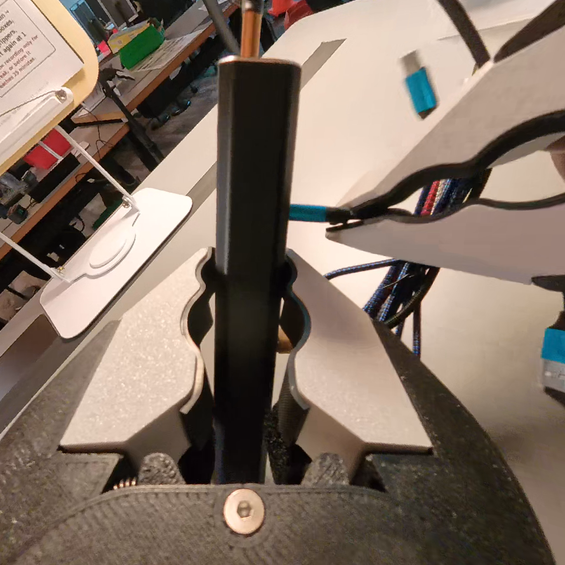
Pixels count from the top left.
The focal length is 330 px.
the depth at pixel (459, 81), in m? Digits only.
0.336
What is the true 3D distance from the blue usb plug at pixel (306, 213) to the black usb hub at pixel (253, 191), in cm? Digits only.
2.5
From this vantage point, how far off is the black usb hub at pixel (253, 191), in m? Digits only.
0.104
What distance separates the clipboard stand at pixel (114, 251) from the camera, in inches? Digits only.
15.9
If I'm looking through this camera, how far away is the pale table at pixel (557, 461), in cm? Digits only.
15.5
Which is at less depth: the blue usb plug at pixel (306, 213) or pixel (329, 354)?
pixel (329, 354)
